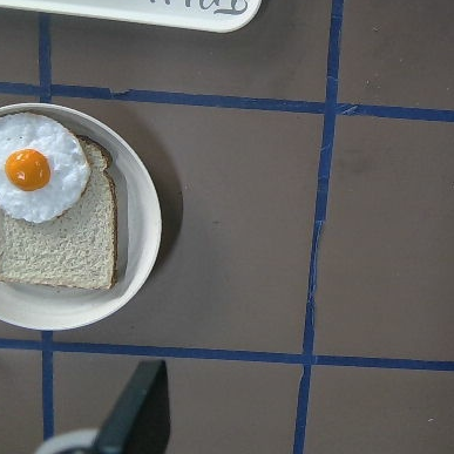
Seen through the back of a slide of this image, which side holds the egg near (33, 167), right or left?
right
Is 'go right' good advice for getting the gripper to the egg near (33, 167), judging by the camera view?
no
